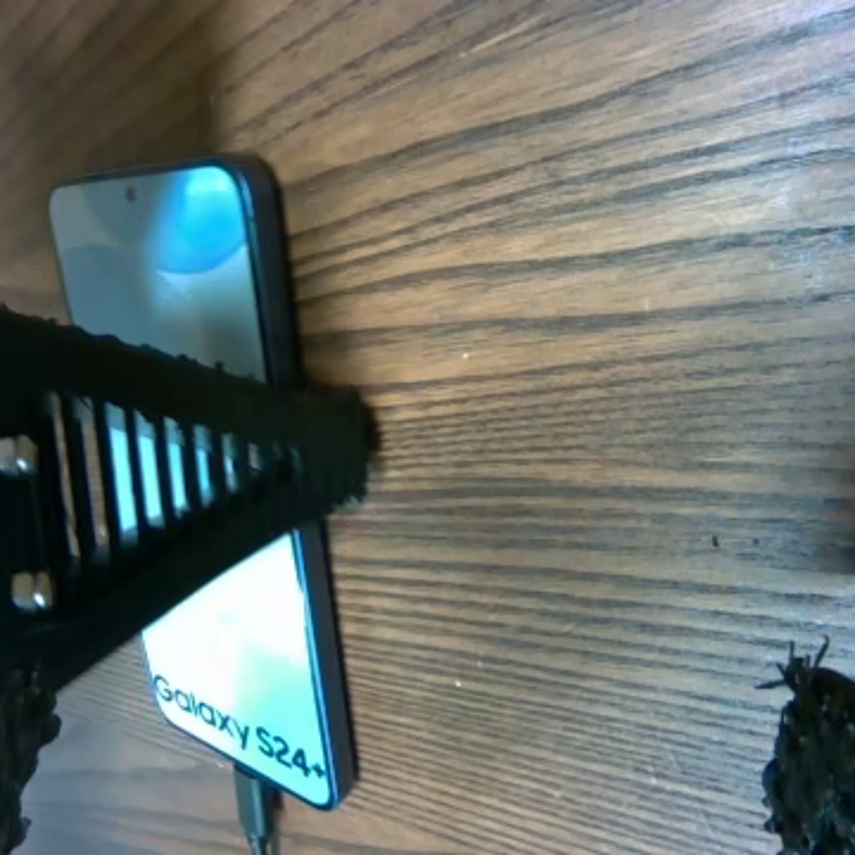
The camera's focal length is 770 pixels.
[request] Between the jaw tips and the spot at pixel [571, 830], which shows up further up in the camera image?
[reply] the jaw tips
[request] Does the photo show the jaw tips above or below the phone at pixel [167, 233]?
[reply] below
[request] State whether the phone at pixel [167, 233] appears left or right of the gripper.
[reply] left
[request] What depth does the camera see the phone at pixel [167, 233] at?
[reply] 6.4in
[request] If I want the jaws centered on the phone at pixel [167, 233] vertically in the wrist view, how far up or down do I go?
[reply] up by 1.6in
